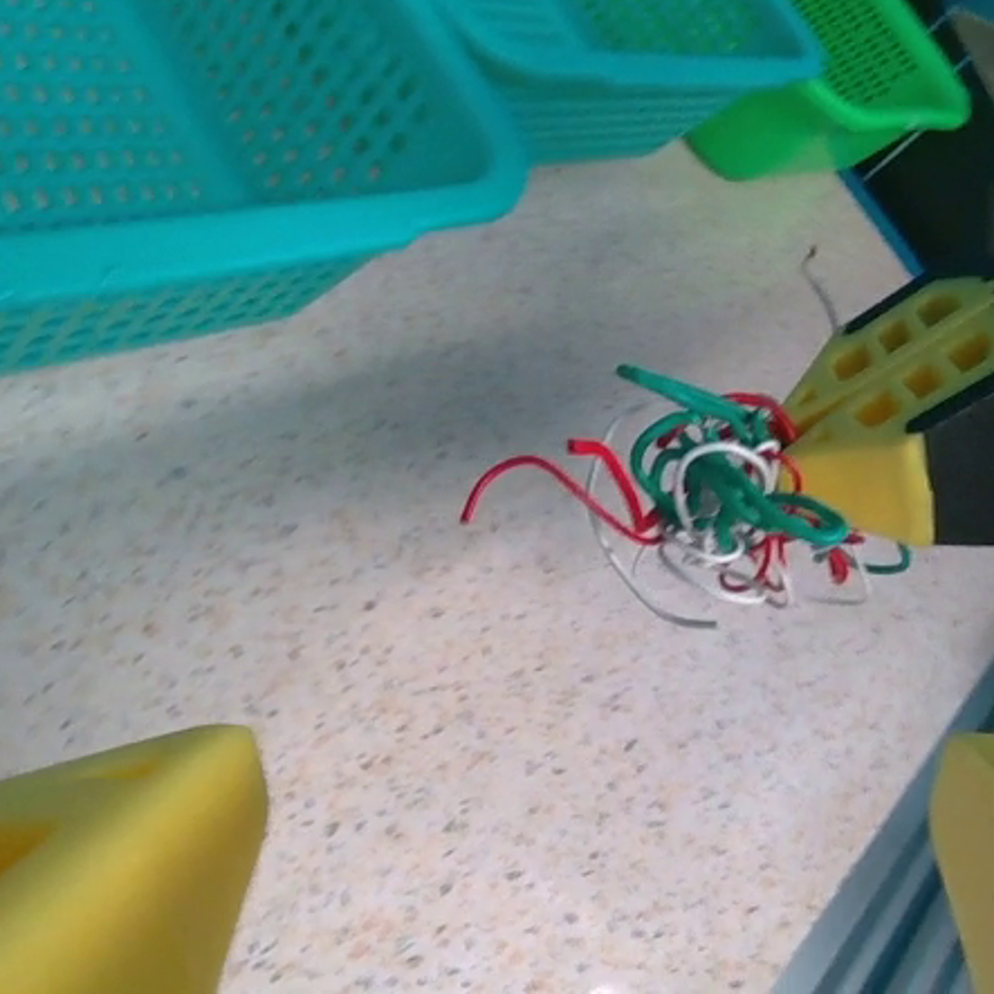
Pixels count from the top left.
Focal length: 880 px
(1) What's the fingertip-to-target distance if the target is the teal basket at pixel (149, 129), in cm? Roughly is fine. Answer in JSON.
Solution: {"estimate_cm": 33}
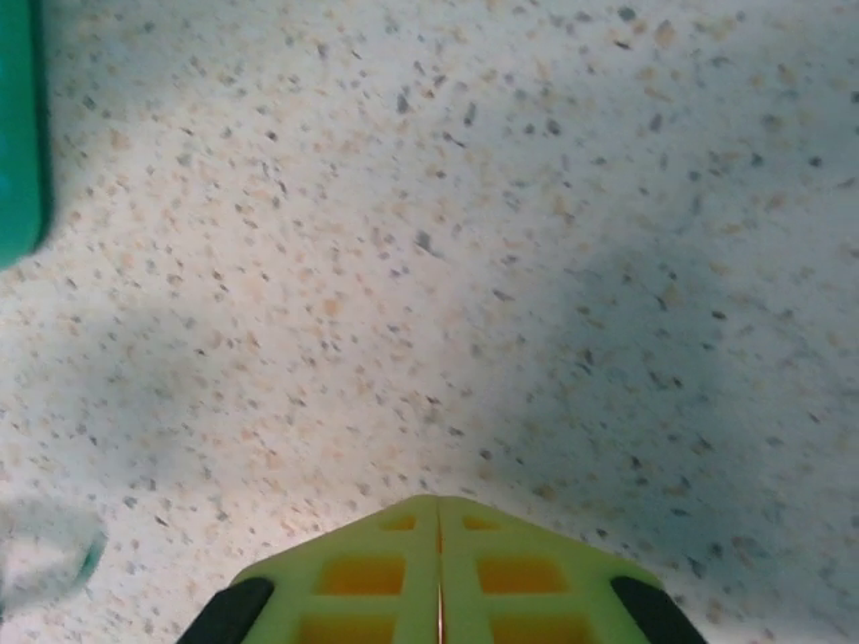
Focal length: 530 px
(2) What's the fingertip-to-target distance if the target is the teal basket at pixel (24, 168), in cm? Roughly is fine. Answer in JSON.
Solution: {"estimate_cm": 15}
